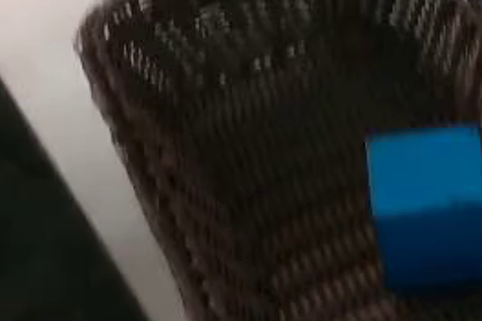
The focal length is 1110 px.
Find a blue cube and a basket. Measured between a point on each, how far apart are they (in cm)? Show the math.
Blue cube: at (431, 194), depth ≈ 45.7 cm
Basket: at (243, 73), depth ≈ 60.3 cm
Difference across the image ≈ 11.6 cm
Depth difference = 60.3 − 45.7 = 14.6 cm
Straight-line distance = √(difference across the image² + depth difference²) = √(11.6² + 14.6²) = 18.6 cm
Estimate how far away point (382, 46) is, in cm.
61.1
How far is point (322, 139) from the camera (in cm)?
56.5
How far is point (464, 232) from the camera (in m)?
0.46
